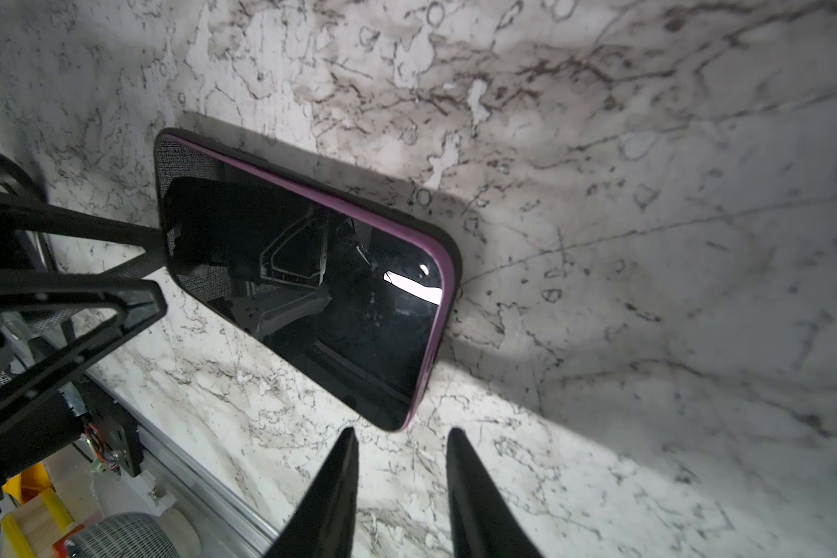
Could you work out the full three-part move from my fingertips to the phone located at (327, 272) in cm? A rough figure will do. Say it as you would aloud.
Three centimetres to the left, three centimetres up, four centimetres forward
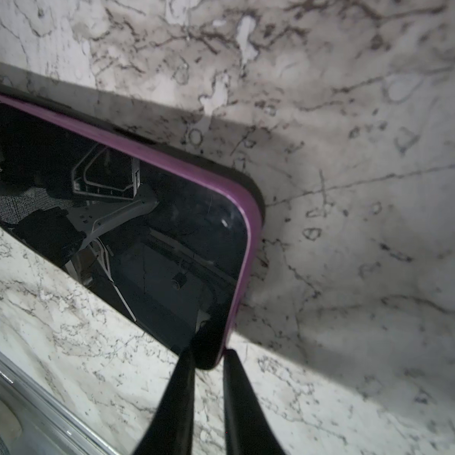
Could you work out the full three-part move from my fingertips to the phone located at (144, 218) in cm? A rough figure will do. Say it as you would aloud.
Two centimetres to the left, five centimetres up, two centimetres forward
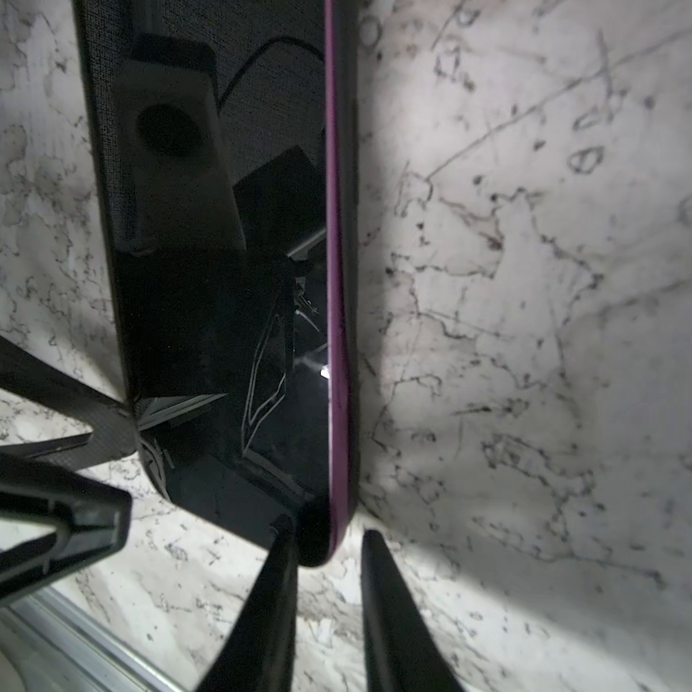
Could you work out the full three-part move from my fingertips to the phone located at (221, 90) in cm? A rough figure will do. Say it as you would aloud.
Two centimetres to the left, nine centimetres up, four centimetres forward
